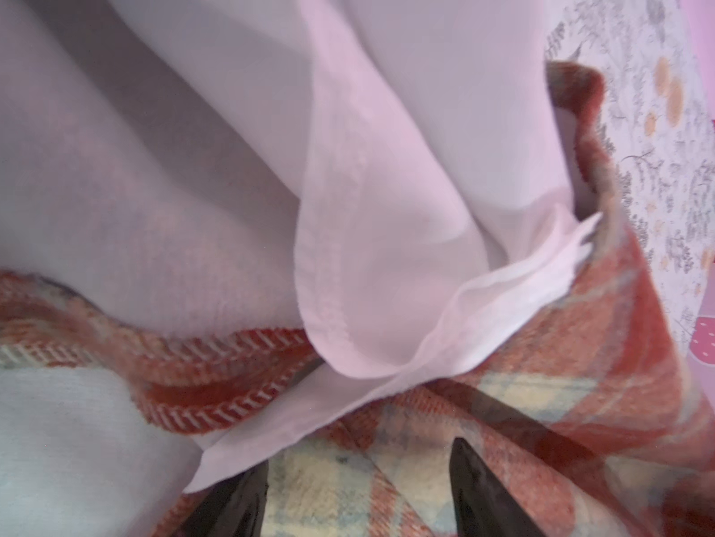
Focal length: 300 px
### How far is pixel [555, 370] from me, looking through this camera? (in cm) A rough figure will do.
11 centimeters

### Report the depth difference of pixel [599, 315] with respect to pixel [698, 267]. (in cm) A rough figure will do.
-28 centimeters

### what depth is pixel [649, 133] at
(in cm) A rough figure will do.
26 centimeters

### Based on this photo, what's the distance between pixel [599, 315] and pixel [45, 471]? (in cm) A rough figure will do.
18 centimeters

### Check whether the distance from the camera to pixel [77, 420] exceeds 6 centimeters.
Yes

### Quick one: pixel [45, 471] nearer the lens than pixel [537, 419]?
Yes

